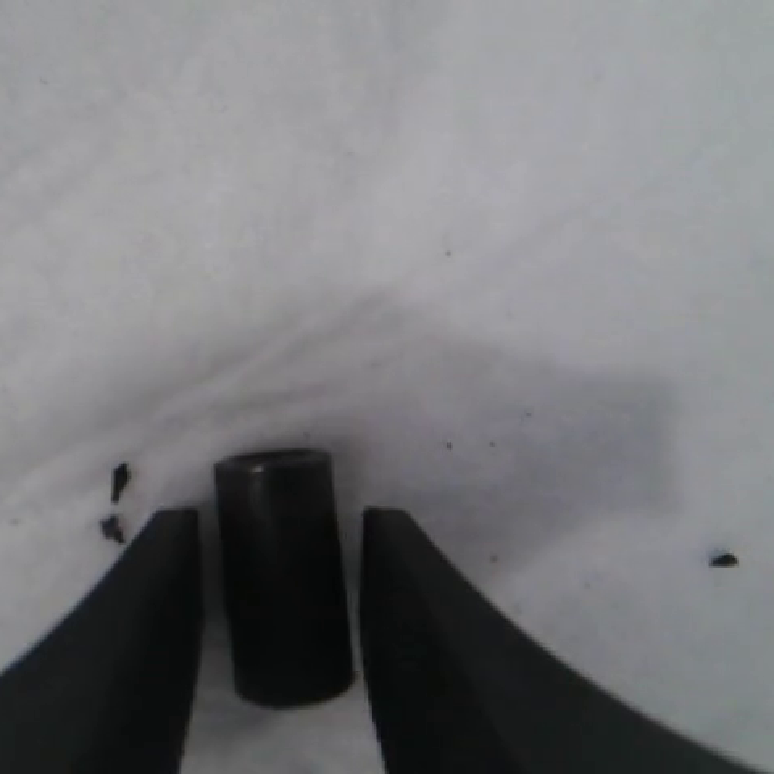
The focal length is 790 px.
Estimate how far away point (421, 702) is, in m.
0.082
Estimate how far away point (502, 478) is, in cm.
13.0
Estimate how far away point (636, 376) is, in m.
0.136
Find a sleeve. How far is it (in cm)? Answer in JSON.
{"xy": [284, 599], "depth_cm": 10.8}
